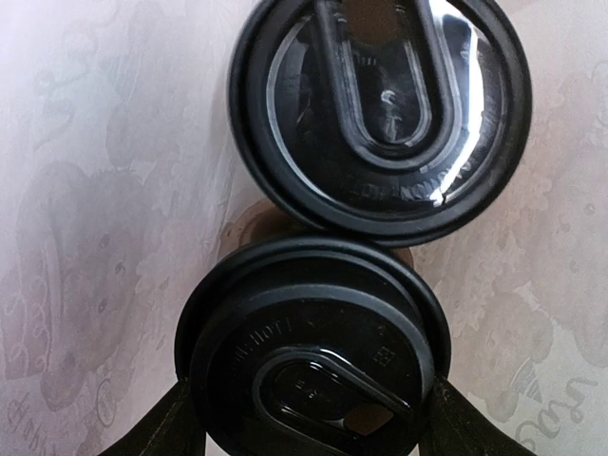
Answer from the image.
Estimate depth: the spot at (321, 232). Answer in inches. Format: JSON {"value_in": 3.5}
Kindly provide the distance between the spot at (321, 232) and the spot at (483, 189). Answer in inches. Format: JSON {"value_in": 1.8}
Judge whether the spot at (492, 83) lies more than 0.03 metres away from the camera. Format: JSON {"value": true}
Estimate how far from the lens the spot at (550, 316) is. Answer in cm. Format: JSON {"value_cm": 21.0}
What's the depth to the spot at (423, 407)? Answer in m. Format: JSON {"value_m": 0.078}
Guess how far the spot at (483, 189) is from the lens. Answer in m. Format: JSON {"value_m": 0.083}
